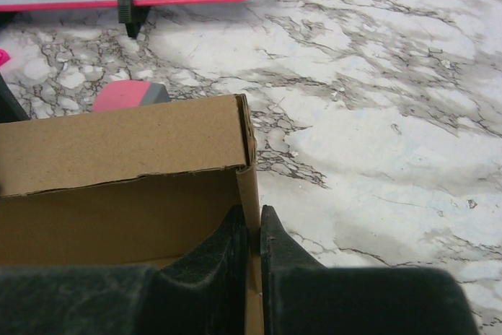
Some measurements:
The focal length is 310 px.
lateral correction for the pink eraser at 4,58 - left
the cardboard at 123,181 lateral side - left
camera depth of the cardboard at 123,181 - 84 mm
